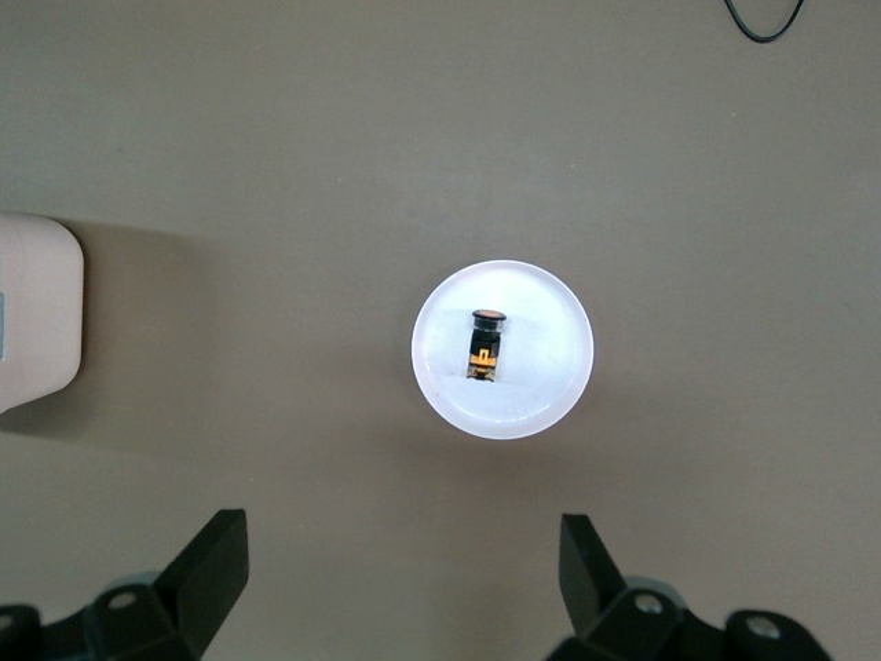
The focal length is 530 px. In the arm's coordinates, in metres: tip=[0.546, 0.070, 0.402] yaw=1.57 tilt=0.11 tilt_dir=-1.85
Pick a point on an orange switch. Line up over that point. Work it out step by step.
Orange switch: at (483, 343)
Spot straight below the gripper: (470, 359)
Gap right in the image ≈ 0.014 m
Gap up in the image ≈ 0.016 m
Image right, in the arm's axes = (cos(yaw), sin(yaw)) = (cos(1.57), sin(1.57)) = (0.001, 1.000)
Image up, in the arm's axes = (-sin(yaw), cos(yaw)) = (-1.000, 0.001)
Move = gap right * image right + gap up * image up = 0.014 * (0.001, 1.000) + 0.016 * (-1.000, 0.001) = (-0.016, 0.014) m
Goal = tip + move = (0.546, 0.070) + (-0.016, 0.014) = (0.530, 0.084) m
Length of the move = sqrt((-0.016)^2 + 0.014^2) = 0.021 m
Lined up to begin with (within 0.02 m)? 0.021 >= 0.02, so no
